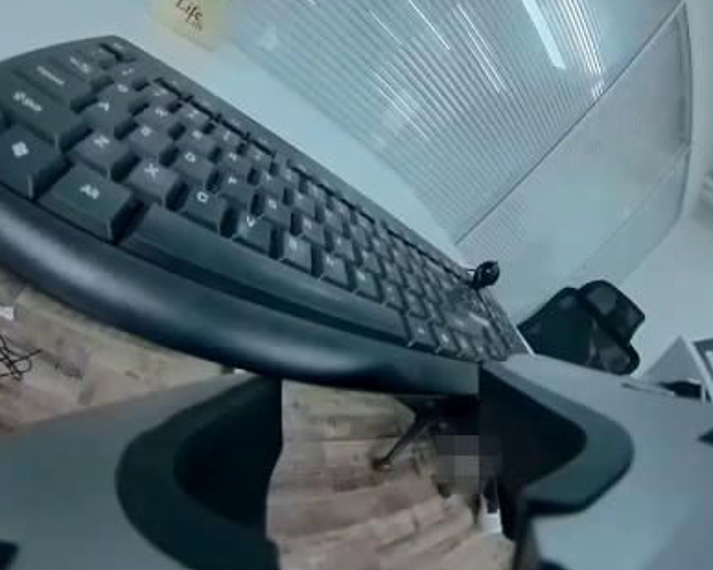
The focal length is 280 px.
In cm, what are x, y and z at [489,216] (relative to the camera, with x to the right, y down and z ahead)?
(51.9, -25.6, 99.2)

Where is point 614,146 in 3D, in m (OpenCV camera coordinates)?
(1.196, -0.590, 0.871)

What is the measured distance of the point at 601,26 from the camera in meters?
0.481

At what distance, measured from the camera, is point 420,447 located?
127.0 cm

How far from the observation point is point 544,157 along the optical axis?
2.766 ft

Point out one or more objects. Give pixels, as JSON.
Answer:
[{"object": "wood floor", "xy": [363, 552]}]

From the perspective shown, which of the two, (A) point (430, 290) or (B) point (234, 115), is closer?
(B) point (234, 115)

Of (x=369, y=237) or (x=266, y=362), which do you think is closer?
(x=266, y=362)

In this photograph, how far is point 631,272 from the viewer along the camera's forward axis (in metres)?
1.973

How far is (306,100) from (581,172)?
118.3cm

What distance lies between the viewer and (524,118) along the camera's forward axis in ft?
2.351

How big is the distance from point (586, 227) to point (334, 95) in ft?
4.955

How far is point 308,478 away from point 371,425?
15.66 inches

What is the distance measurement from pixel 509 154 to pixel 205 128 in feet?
3.284

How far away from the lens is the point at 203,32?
257 mm

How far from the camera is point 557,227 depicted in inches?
45.57

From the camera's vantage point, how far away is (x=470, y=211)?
956 millimetres

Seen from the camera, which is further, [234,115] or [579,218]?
[579,218]
